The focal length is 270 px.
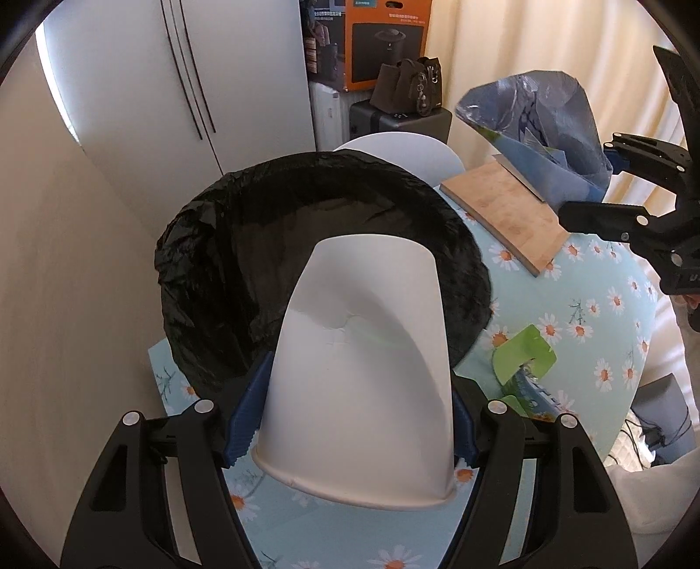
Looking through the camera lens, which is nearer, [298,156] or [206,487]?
[206,487]

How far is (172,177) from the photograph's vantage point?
91.1cm

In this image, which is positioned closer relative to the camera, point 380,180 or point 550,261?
point 380,180

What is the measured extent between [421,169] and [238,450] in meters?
0.563

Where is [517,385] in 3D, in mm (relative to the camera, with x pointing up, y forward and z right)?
(-116, 249, 192)

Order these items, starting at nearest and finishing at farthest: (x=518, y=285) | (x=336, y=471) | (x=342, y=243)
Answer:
(x=336, y=471) → (x=342, y=243) → (x=518, y=285)

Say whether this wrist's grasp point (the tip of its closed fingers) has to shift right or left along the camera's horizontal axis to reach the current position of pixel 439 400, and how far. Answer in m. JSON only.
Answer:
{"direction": "right", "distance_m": 0.029}

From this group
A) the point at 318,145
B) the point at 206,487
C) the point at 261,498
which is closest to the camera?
the point at 206,487

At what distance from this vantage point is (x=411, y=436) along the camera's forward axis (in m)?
0.071

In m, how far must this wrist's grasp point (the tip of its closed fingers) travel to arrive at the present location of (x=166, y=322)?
0.128

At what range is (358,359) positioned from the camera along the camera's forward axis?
0.081 m

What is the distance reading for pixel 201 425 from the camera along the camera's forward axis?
0.062 metres

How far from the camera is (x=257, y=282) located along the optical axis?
12.63 inches

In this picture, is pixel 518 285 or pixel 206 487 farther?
pixel 518 285

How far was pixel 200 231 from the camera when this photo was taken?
0.202 metres

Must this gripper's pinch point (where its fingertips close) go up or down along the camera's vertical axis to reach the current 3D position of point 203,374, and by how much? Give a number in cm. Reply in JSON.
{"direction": "down", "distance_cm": 2.0}

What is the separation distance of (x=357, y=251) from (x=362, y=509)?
11.82 inches

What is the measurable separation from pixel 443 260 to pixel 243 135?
115.5 centimetres

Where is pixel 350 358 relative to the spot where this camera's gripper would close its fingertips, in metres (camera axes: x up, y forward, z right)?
(0.012, -0.048, 0.000)

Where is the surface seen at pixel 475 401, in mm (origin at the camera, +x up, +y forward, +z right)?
(-39, 78, 43)

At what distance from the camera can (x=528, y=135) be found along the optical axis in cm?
9.2

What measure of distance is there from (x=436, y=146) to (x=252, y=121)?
88.0cm

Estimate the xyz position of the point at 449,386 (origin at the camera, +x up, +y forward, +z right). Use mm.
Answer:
(-34, 82, 34)

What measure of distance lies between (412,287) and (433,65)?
111.3 cm

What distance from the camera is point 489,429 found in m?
0.065

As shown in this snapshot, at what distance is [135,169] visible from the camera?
0.760m

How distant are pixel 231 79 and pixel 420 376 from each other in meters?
1.192
